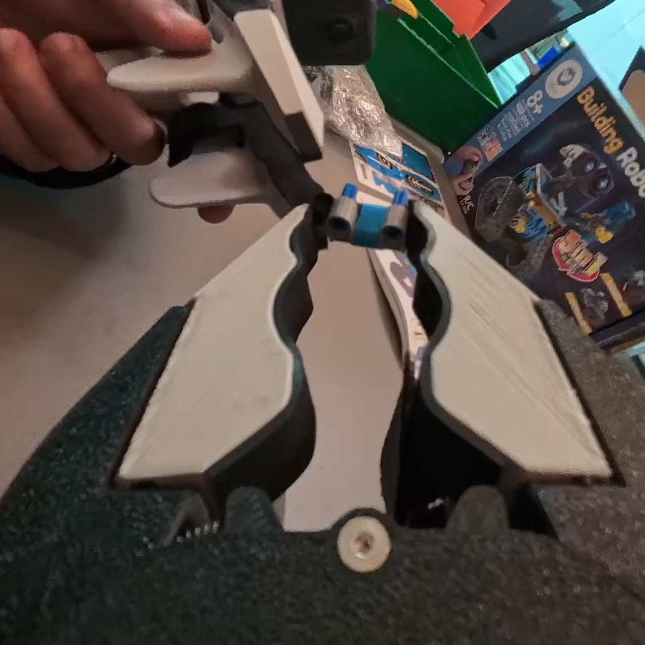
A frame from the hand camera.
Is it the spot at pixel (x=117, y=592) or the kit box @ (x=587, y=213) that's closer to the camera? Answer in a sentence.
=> That would be the spot at pixel (x=117, y=592).
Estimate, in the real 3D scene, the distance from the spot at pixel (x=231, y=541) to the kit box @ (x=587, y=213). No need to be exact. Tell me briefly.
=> 51 cm or so.
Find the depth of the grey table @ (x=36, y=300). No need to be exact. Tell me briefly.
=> Approximately 22 cm.
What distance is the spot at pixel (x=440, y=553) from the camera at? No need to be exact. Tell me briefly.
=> Roughly 5 cm from the viewpoint.
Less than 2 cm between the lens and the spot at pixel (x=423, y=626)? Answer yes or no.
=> No
